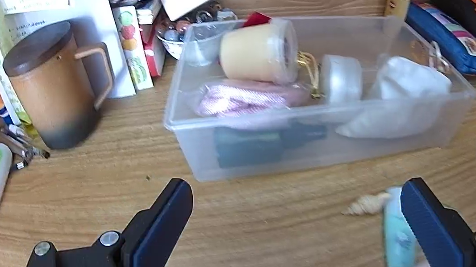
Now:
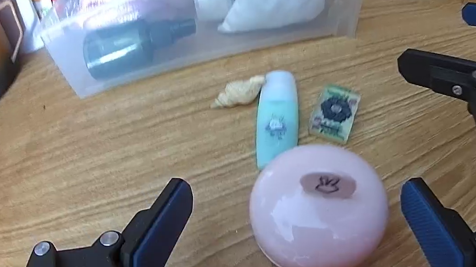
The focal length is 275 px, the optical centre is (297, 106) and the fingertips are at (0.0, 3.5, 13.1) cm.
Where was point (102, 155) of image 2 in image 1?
[239, 248]
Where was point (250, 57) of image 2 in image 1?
[368, 164]
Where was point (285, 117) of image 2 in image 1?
[408, 230]
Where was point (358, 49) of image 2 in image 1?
[449, 161]
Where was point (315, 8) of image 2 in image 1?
[425, 126]
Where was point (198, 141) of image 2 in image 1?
[335, 244]
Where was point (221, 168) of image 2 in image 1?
out of view
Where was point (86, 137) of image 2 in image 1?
[214, 226]
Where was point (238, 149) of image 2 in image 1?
[369, 252]
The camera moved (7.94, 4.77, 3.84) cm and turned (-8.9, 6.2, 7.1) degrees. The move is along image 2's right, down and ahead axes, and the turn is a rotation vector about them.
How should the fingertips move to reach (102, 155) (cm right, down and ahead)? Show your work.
Match in image 1: (239, 248)
Lens distortion: too large to triangulate
Depth by eye ≈ 14.7 cm
Right of the camera ≈ -13.0 cm
Down from the camera ≈ 3.3 cm
Offset = (right, down, depth) - fingertips = (-13.0, 3.3, 14.7) - (0.0, 3.5, 13.1) = (-13.0, -0.2, 1.6) cm
Between the fingers? no
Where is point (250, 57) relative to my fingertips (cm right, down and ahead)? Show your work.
Match in image 1: (368, 164)
Lens distortion: small
Without the rotation = (368, 164) rotated by (8.9, -6.2, -7.1) degrees = (340, 113)
Parallax in x = 340 - 250 = 90 px
Pixels from centre = 340 - 297 = 43 px
Depth = (focal length × move right - pixels from centre × move ahead) / parallax = (275 × 7.94 - 43 × 3.84) / 90 = (2183.5 - 165.12) / 90 = 2018.38 / 90 = 22.4 cm
Right of the camera = (x - centre x) × depth / focal length = (250 - 297) × 22.4 / 275 = -3.8 cm
Down from the camera = (y - centre y) × depth / focal length = (57 - 106) × 22.4 / 275 = -4.0 cm
Offset = (right, down, depth) - fingertips = (-3.8, -4.0, 22.4) - (0.0, 3.5, 13.1) = (-3.8, -7.5, 9.3) cm
Between the fingers? no
